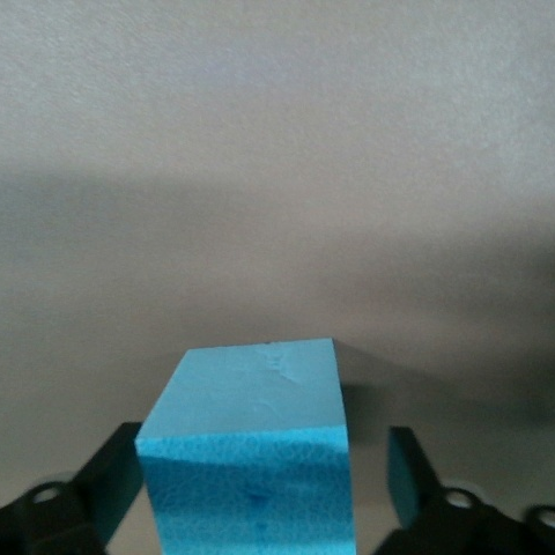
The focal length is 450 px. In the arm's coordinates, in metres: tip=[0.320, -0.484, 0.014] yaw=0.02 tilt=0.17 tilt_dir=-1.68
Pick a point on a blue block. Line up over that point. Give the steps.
Blue block: at (251, 464)
Where the gripper would land: (266, 451)
Offset right in the image ≈ 0.001 m
Offset up in the image ≈ 0.027 m (measured in the arm's xy plane; from this camera angle, the point appears below the landing spot)
Image right, in the arm's axes = (cos(yaw), sin(yaw)) = (cos(0.02), sin(0.02)) = (1.000, 0.020)
Image up, in the arm's axes = (-sin(yaw), cos(yaw)) = (-0.020, 1.000)
Move = offset right × image right + offset up × image up = 0.001 × (1.000, 0.020) + 0.027 × (-0.020, 1.000) = (0.000, 0.027) m
New position = tip + move = (0.320, -0.484) + (0.000, 0.027) = (0.320, -0.457) m
Distance to move = √(0.000² + 0.027²) = 0.027 m
Lined up before moving (within 0.02 m)? 0.027 ≥ 0.02, so no
